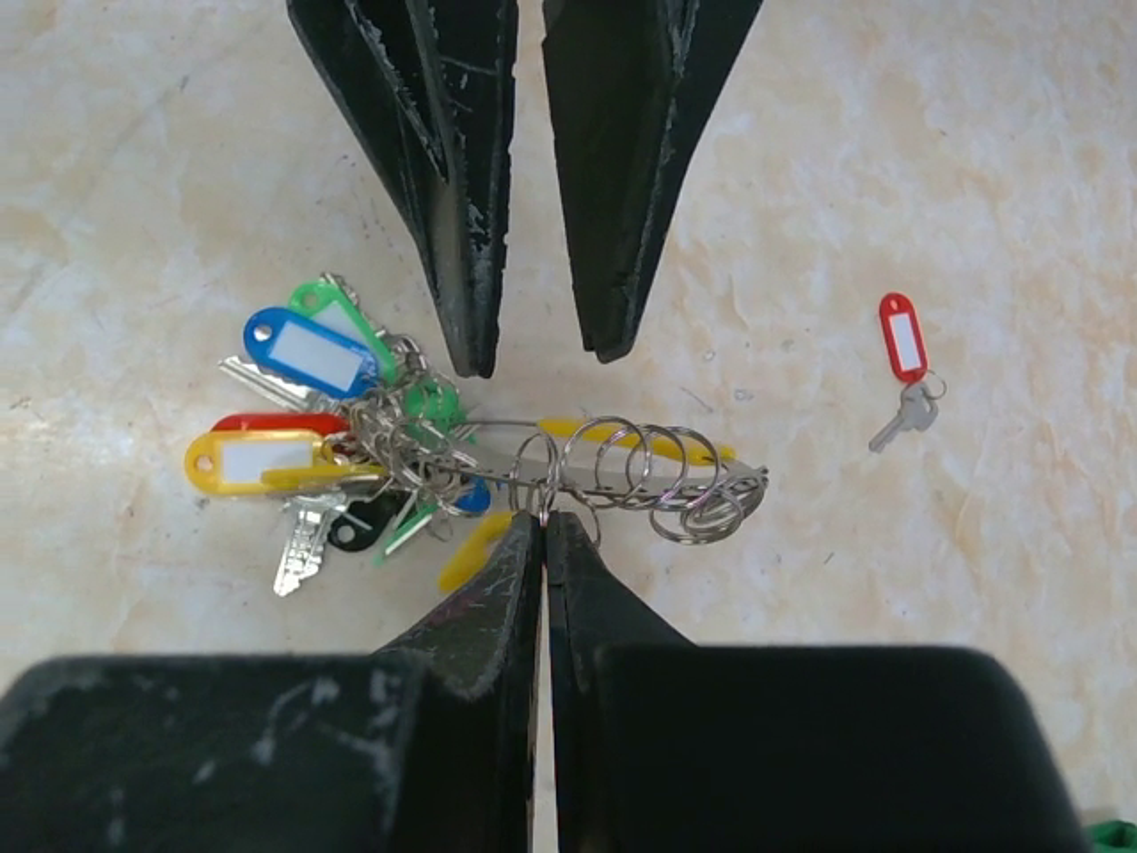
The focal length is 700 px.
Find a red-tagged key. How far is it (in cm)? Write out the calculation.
Position in the image: (898, 315)
Endpoints: (892, 294), (914, 380)
Apparent span = √((914 − 892)² + (380 − 294)²) = 89 px
Real span ≈ 4.7 cm
Depth = focal length × real span ÷ apparent span = 700 × 4.7 ÷ 89 = 37.0 cm
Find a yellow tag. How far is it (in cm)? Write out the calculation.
Position in the image: (226, 462)
Endpoints: (183, 462), (331, 462)
Apparent span = 331 − 183 = 148 px
Real span ≈ 4.9 cm
Depth = focal length × real span ÷ apparent span = 700 × 4.9 ÷ 148 = 23.2 cm
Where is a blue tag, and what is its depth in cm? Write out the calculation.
Position in the image: (290, 345)
Endpoints: (248, 325), (373, 383)
Apparent span = √((373 − 248)² + (383 − 325)²) = 138 px
Real span ≈ 4.7 cm
Depth = focal length × real span ÷ apparent span = 700 × 4.7 ÷ 138 = 23.8 cm
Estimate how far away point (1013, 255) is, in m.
0.41
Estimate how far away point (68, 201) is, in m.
0.23
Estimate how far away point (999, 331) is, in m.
0.40
